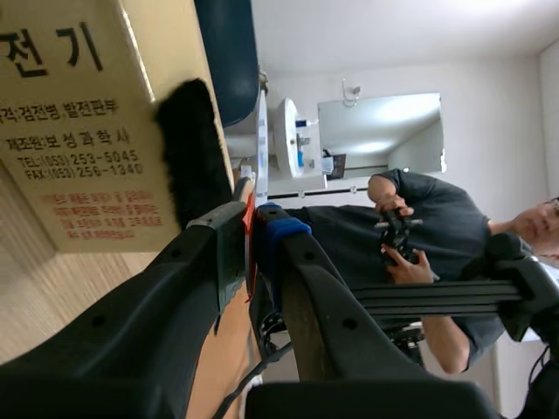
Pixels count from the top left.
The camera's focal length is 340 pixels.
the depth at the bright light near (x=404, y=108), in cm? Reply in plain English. From the viewpoint of this photo, the bright light near (x=404, y=108) is 290 centimeters away.
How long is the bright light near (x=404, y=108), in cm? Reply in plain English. Based on the photo, the length of the bright light near (x=404, y=108) is estimated at 50 centimeters.
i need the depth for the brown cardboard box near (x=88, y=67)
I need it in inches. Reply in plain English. The brown cardboard box near (x=88, y=67) lies at roughly 6 inches from the camera.
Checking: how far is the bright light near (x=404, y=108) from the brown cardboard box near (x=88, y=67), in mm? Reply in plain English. The estimated distance from the brown cardboard box near (x=88, y=67) to the bright light near (x=404, y=108) is 3058 millimeters.
